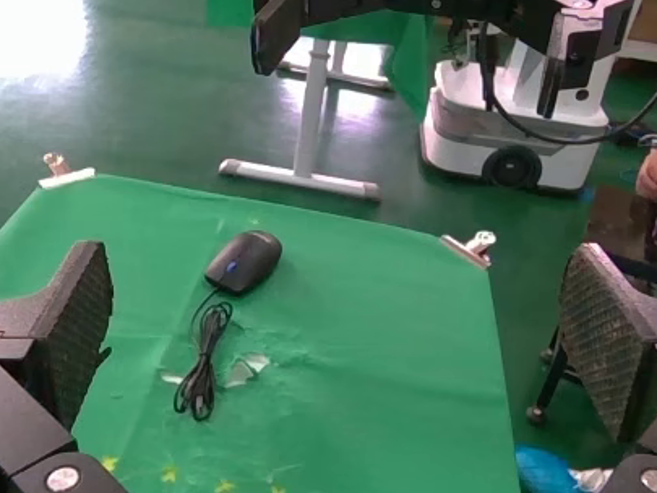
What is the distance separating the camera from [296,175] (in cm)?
226.6

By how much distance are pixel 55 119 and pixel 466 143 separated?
1.43m

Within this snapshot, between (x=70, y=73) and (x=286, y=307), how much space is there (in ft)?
7.55

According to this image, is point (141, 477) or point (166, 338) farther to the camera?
point (166, 338)

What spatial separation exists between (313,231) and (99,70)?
7.228 ft

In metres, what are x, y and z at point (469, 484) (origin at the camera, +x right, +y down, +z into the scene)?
(0.122, 0.207, 0.625)

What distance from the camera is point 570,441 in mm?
1565

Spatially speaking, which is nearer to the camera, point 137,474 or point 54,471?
point 54,471

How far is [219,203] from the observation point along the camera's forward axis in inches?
36.98

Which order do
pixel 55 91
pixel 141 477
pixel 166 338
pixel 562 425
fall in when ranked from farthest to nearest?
pixel 55 91, pixel 562 425, pixel 166 338, pixel 141 477

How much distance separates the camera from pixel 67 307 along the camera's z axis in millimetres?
128

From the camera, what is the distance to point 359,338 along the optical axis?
762 millimetres

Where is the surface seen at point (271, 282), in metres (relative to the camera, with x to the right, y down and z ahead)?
(-0.067, 0.042, 0.819)

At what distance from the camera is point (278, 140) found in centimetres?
247.0

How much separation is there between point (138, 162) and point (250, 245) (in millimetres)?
1542

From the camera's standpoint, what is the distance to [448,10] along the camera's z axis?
13.50 inches

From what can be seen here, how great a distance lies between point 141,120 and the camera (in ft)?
8.14

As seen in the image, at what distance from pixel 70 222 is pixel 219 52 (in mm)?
2367

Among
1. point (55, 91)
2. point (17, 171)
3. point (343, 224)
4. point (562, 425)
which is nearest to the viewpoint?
point (343, 224)

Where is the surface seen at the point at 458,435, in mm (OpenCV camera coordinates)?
(120, 176, 669)

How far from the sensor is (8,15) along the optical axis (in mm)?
3182

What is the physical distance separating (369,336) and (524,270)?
1437 mm

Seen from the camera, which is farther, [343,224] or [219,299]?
[343,224]
